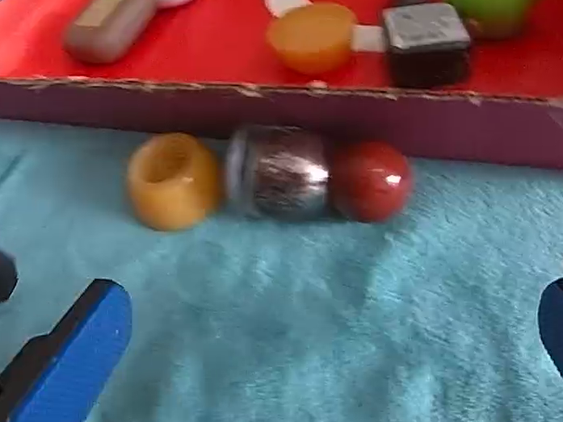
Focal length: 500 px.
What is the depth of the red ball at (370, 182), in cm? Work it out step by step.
True span ≈ 2.5 cm
Opposite edges: (330, 182), (412, 182)
Span in the image = 412 − 330 = 82 px
Distance from the camera = focal length × true span ÷ span in the image = 500 × 2.5 ÷ 82 = 15.2 cm
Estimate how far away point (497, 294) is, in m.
0.14
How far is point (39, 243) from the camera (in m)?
0.17
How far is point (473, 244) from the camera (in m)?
0.15
